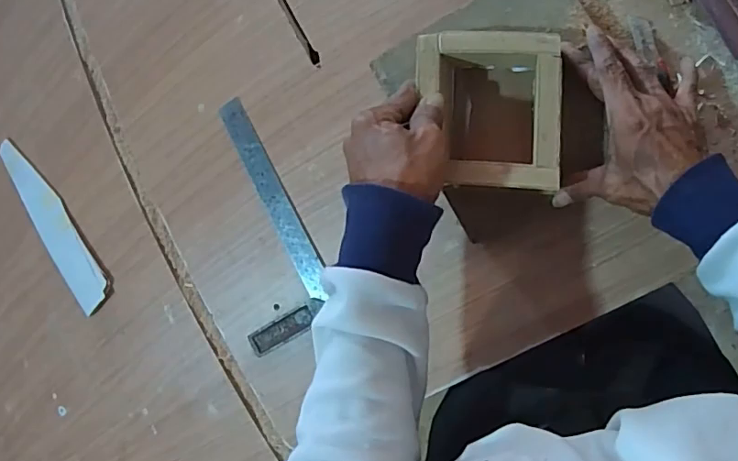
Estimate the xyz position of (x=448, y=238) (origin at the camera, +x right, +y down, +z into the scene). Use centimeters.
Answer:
(7.4, 0.7, 52.5)

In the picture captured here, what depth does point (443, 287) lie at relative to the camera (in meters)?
0.527

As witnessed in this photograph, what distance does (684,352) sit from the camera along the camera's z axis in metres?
0.432

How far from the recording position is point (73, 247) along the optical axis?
670 millimetres

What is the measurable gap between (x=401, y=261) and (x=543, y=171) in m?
0.125

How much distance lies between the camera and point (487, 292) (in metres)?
0.514

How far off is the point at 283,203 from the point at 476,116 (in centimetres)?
21.6

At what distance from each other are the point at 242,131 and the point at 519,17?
0.297 metres

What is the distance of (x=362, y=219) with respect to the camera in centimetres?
36.6

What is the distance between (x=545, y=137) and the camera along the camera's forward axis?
39.7 centimetres

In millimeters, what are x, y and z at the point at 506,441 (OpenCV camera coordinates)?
(83, 128, 319)

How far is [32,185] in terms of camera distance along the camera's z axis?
691mm

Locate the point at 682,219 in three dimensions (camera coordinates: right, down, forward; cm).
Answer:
(21.3, -1.6, 34.7)

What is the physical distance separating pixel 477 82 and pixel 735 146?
24.1cm

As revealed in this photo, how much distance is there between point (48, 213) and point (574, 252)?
651 mm

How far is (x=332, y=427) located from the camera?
33.4 cm

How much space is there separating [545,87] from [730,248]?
0.574ft

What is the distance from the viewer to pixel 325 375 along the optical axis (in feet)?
1.154
